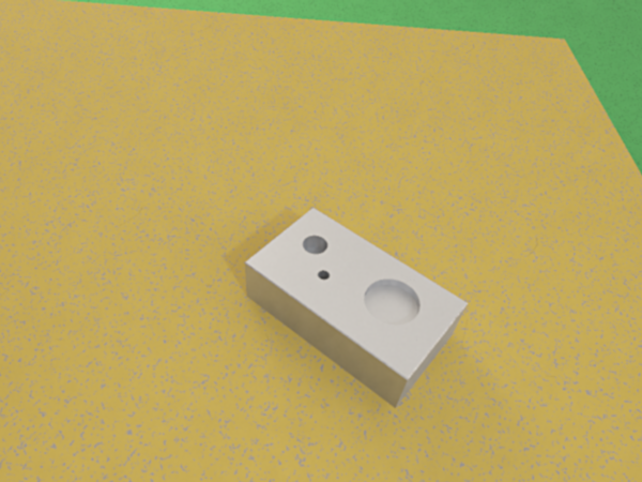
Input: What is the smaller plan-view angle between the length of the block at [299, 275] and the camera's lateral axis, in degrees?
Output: 39°
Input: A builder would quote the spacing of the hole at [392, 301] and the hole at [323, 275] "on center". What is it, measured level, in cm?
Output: 4 cm
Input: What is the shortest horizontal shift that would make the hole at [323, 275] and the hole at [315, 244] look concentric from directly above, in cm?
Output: 2 cm
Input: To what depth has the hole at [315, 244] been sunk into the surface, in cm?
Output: 1 cm
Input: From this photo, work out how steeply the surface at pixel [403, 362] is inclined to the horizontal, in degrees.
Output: 0°
